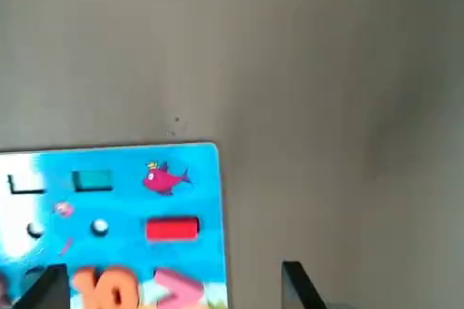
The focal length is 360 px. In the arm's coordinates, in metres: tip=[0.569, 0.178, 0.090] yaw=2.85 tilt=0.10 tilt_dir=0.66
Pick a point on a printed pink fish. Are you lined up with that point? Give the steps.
Printed pink fish: at (158, 180)
Where the gripper would land: (192, 201)
Gap right in the picture ~ -0.021 m
Gap up in the picture ~ 0.012 m
Picture right, in the arm's axes = (cos(yaw), sin(yaw)) = (cos(2.85), sin(2.85)) = (-0.958, 0.287)
Picture up, in the arm's axes = (-sin(yaw), cos(yaw)) = (-0.287, -0.958)
Move = gap right * picture right + gap up * picture up = -0.021 * (-0.958, 0.287) + 0.012 * (-0.287, -0.958) = (0.017, -0.018) m
Target = tip + move = (0.569, 0.178) + (0.017, -0.018) = (0.586, 0.160) m
Distance to move = sqrt(0.017**2 + (-0.018)**2) = 0.025 m
Lined up (within 0.02 m)? 0.025 >= 0.02, so no
